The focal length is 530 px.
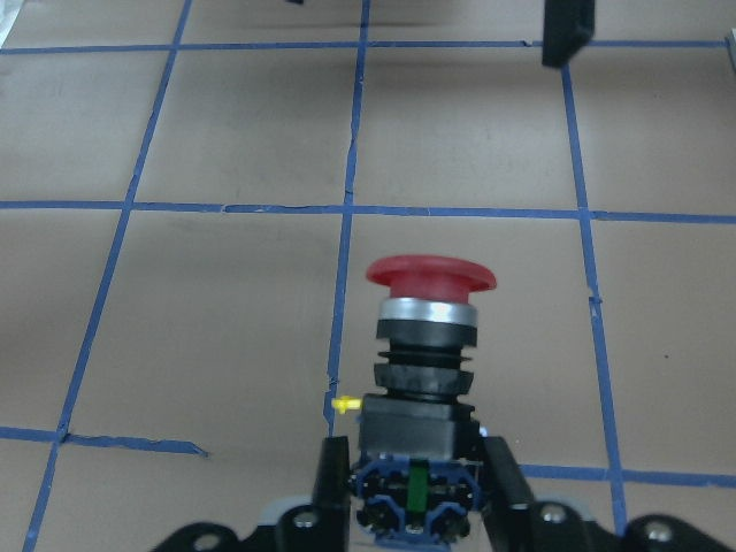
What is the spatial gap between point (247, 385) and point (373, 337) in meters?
0.122

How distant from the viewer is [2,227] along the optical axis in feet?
1.893

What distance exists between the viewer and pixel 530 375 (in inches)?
18.67

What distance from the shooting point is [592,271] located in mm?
513

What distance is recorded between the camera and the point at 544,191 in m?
0.555

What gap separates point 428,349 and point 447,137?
490mm

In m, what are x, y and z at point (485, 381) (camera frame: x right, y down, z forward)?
(0.102, 0.092, 0.474)

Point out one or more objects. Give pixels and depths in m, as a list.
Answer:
- button (428, 334): 0.139 m

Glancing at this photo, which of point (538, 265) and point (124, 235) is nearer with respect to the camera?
point (538, 265)

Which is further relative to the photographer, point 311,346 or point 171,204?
point 171,204

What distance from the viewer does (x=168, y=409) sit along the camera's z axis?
1.578 ft

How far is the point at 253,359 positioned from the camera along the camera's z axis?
0.496 meters

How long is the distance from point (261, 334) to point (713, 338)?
41.3 centimetres

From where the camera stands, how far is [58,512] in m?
0.449

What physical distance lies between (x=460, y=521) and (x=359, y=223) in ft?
1.438

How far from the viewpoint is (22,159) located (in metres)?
0.615

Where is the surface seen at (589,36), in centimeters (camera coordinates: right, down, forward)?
(9.3, -10.4, 22.8)

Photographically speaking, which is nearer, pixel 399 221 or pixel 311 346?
pixel 311 346
